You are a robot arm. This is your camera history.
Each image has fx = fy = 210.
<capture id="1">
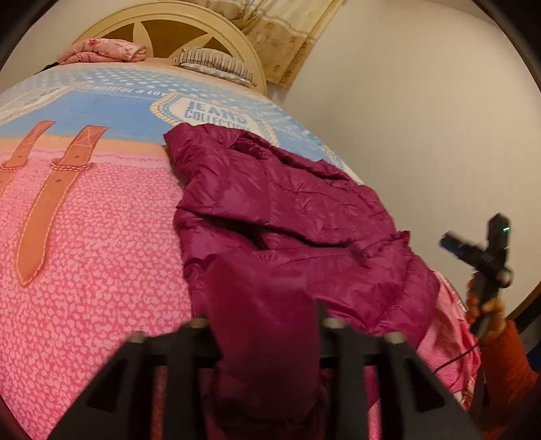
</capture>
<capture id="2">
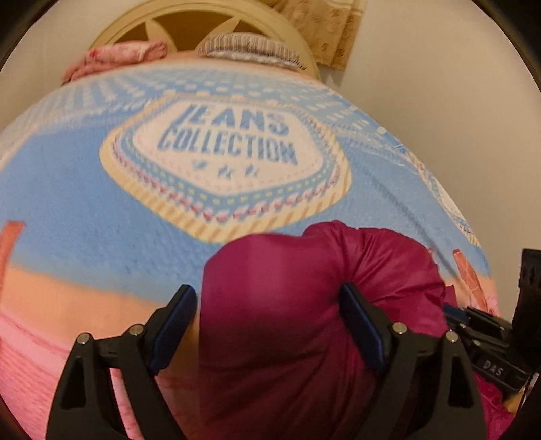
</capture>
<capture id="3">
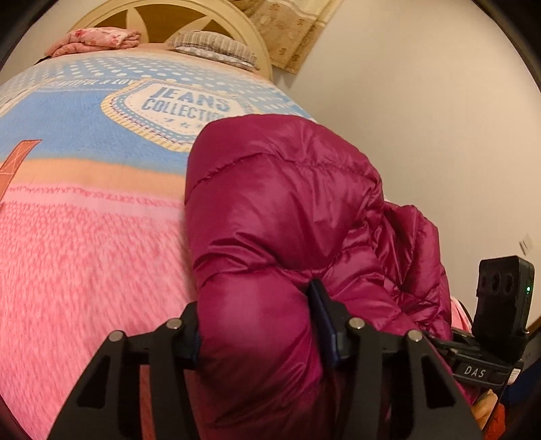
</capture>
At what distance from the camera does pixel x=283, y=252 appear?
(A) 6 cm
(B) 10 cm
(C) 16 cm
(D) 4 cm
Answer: (B)
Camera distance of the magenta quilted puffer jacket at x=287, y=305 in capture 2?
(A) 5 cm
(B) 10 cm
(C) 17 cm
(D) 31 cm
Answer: (B)
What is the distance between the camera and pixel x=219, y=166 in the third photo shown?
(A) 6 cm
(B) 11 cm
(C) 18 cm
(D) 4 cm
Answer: (B)
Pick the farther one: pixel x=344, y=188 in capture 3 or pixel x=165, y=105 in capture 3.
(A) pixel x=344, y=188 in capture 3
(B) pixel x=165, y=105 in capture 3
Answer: (B)
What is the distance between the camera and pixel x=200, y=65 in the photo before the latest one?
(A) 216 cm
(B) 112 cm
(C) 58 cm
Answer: (C)
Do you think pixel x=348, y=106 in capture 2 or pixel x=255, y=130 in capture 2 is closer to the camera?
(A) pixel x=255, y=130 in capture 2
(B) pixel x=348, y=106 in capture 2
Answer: (A)
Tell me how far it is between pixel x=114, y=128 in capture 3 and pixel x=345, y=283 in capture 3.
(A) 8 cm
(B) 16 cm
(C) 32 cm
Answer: (C)
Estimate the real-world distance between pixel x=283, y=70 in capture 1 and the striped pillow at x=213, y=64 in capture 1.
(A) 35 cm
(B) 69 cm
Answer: (B)
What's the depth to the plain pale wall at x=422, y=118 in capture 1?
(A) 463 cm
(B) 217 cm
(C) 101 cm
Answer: (C)
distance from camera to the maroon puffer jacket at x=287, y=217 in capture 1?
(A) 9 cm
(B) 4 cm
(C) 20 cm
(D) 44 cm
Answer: (C)
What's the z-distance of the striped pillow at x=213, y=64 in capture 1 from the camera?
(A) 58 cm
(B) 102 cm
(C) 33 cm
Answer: (B)
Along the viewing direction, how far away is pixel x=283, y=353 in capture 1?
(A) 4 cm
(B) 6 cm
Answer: (B)
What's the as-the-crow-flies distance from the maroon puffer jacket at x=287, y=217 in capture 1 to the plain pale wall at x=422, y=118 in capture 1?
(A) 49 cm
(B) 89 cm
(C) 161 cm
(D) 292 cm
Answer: (C)
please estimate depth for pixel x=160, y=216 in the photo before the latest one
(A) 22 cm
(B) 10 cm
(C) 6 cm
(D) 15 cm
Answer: (D)
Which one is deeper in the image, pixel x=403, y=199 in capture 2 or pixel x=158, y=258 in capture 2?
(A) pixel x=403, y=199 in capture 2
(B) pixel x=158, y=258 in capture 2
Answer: (A)
